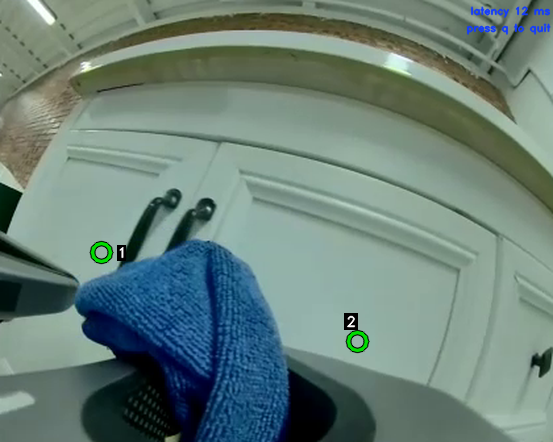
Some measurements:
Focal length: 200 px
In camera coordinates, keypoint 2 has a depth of 12.9 cm.
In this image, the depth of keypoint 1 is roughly 14.8 cm.
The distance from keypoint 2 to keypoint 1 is 24.2 cm.
